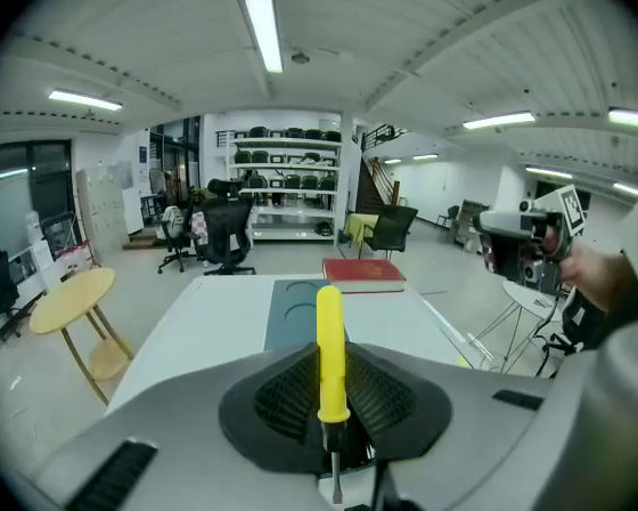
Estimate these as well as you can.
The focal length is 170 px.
From the lens, the surface at 188,368 is about 0.28 m away.
The distance of the surface at 275,318 from the surface at 338,241 is about 3.36 m.
The camera sees the surface at 275,318 at a depth of 0.34 m.
The estimated distance from the surface at 343,138 to the surface at 483,192 is 3.80 m.
Measured from the camera, the surface at 343,138 is 2.95 m away.
Relative to the camera, the surface at 423,232 sits at a depth of 4.71 m.
Looking through the camera, the surface at 392,219 is about 1.98 m away.
